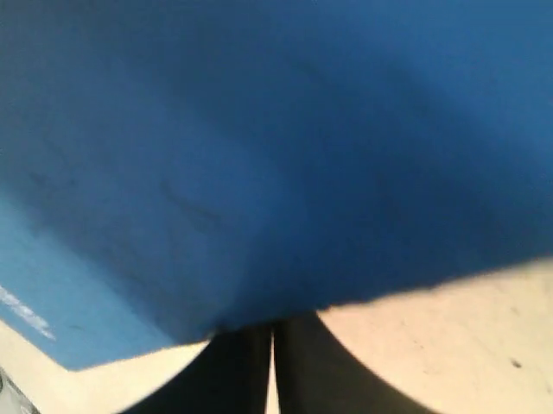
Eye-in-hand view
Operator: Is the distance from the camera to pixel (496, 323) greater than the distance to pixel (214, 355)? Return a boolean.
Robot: true
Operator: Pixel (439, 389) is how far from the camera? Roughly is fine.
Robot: 113 millimetres
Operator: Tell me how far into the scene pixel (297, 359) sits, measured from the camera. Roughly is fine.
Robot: 78 millimetres
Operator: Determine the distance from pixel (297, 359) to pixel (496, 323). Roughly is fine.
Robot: 51 millimetres
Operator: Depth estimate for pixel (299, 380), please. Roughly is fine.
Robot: 71 millimetres
